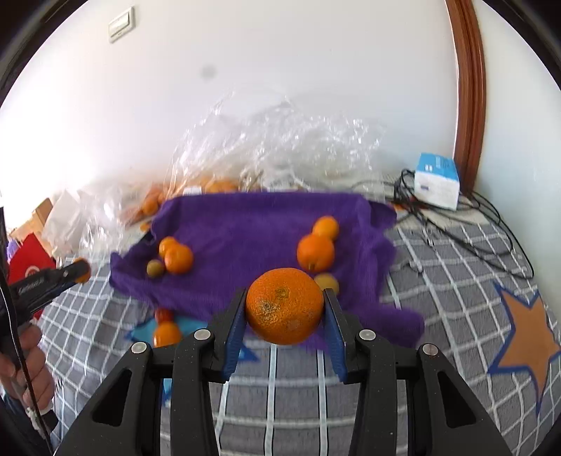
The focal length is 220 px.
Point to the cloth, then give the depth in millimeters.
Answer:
[245, 228], 322 millimeters

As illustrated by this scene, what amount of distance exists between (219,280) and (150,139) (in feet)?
1.387

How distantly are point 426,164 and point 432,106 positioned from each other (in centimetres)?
17.6

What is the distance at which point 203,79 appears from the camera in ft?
1.114

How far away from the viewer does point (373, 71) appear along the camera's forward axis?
0.314 m

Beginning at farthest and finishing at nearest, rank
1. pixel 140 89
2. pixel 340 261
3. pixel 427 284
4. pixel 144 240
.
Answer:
1. pixel 140 89
2. pixel 144 240
3. pixel 340 261
4. pixel 427 284

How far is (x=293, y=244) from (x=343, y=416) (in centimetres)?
21.0

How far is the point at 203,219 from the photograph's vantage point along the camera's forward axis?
35.3 cm

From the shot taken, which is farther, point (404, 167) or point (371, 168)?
point (404, 167)

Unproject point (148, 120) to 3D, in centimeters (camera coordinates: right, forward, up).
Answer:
(-32.8, 38.5, 28.5)

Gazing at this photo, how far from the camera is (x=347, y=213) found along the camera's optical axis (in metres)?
0.295

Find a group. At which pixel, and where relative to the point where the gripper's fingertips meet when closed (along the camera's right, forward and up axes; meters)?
[174, 258], offset (-0.141, 0.119, 0.012)

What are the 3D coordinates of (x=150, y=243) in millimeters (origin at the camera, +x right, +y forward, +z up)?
(-207, 288, -8)

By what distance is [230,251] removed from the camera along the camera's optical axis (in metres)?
0.287

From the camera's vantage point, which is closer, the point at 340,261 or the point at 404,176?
the point at 340,261

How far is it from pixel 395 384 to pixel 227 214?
0.339 metres

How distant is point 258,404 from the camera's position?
141 mm

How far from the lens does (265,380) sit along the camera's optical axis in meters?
0.158

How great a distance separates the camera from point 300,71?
331 mm
